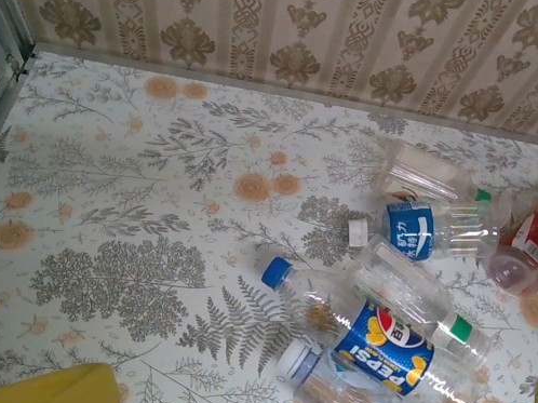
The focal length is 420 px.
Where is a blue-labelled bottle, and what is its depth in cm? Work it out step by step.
Position in the image: (461, 229)
Edge pixels: (349, 232), (499, 230)
Size in the image = √((499 - 349)² + (232 - 230)²) = 150 px
Actual size ≈ 17.6 cm
Depth = focal length × actual size / size in the image = 420 × 17.6 / 150 = 49.3 cm
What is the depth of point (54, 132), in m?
0.464
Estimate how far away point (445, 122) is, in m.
0.622
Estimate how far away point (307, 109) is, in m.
0.568
